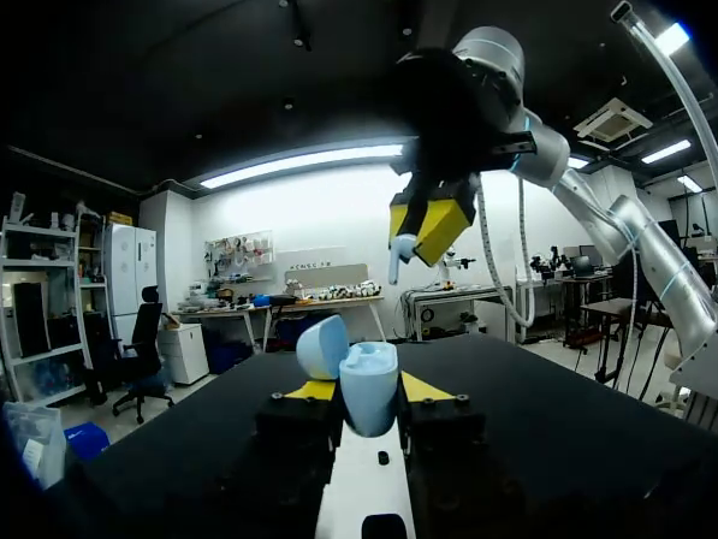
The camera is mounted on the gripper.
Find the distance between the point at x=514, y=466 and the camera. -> roughly 15 centimeters
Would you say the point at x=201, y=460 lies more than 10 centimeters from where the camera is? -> yep
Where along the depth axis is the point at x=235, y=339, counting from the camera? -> roughly 299 centimeters
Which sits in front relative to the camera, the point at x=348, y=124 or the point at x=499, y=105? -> the point at x=499, y=105
